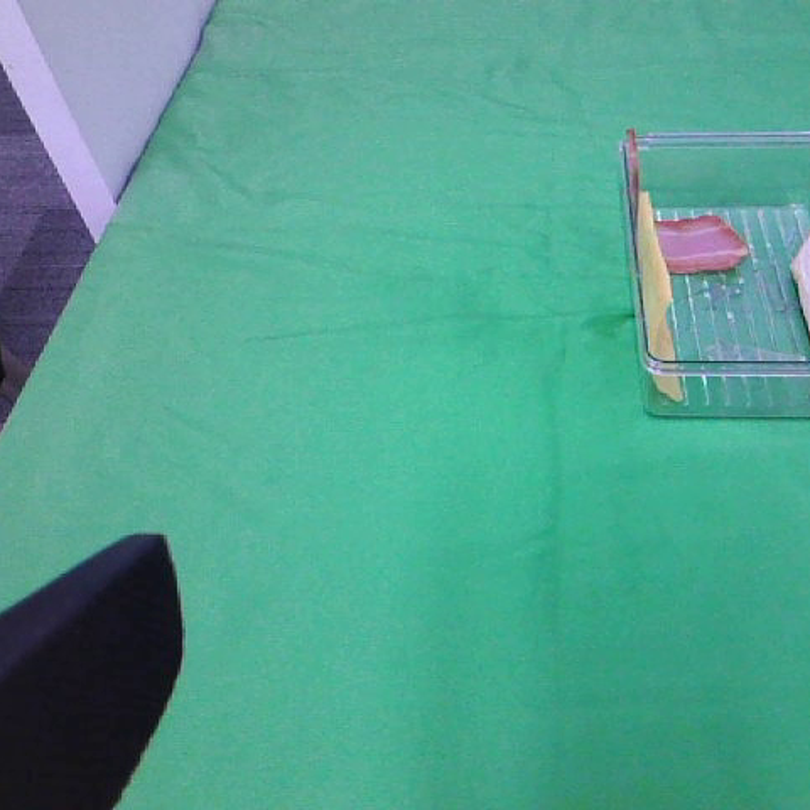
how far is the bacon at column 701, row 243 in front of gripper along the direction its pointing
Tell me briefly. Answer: 40.7 cm from the fingertips.
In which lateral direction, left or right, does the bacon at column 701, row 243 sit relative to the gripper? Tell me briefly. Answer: Right for the bacon at column 701, row 243.
